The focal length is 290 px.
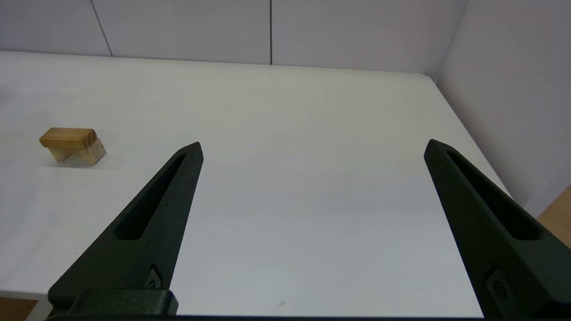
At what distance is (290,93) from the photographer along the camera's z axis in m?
0.59

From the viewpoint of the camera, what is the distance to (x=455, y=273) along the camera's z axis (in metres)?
0.30

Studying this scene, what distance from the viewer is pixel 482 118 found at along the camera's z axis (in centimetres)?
49.3

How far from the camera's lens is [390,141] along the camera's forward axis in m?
0.48

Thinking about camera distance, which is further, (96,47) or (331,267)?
(96,47)

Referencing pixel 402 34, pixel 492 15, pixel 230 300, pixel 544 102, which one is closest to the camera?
pixel 230 300

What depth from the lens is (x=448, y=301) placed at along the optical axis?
0.28m

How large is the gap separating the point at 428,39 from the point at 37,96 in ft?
2.72

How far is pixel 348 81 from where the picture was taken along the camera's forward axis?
0.64 metres

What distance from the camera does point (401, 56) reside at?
62.5 cm

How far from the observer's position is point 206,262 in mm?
310

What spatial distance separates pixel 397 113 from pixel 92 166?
0.54 metres

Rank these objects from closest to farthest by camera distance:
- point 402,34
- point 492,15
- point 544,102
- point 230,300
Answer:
point 230,300 → point 544,102 → point 492,15 → point 402,34

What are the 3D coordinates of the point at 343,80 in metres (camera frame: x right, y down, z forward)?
(0.189, -0.203, 0.641)

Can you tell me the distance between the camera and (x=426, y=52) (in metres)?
0.61

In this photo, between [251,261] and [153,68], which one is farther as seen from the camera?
[153,68]

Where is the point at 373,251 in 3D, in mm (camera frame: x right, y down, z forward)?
(131, 92, 325)

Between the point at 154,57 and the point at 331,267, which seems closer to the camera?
the point at 331,267

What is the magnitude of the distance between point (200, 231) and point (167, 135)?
20.3cm

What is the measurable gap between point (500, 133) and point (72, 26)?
0.89m

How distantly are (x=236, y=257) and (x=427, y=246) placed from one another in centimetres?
22.5

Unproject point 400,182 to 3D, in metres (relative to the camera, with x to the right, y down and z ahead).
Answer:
(0.205, 0.016, 0.410)

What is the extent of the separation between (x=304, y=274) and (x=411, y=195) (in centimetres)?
20.0
